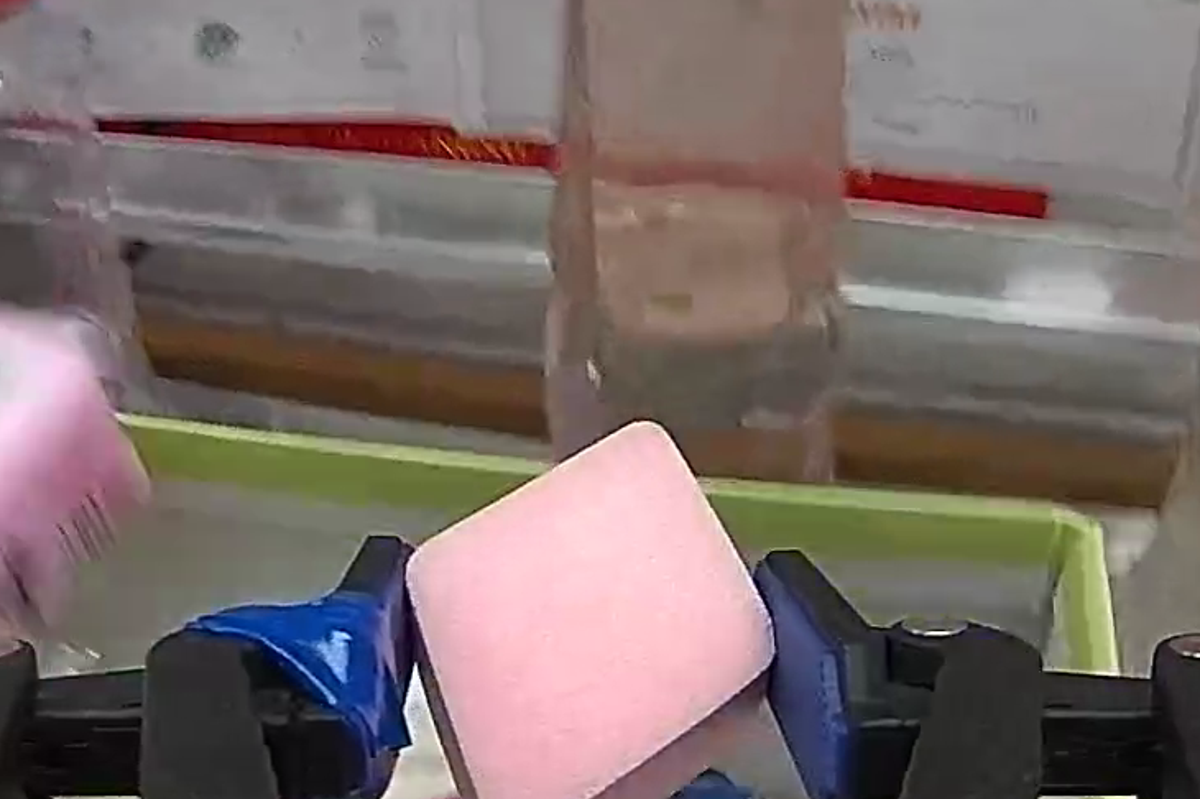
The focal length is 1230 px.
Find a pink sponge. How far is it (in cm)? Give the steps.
Position in the image: (579, 640)
Edges: (442, 737), (743, 568)
Size in the image = √((743 − 442)² + (737 − 568)²) = 345 px
Physical size ≈ 3.4 cm
Depth = focal length × physical size / size in the image = 1230 × 3.4 / 345 = 12.1 cm
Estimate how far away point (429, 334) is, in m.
0.304
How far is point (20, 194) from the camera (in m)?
0.258
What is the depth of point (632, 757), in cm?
11.1
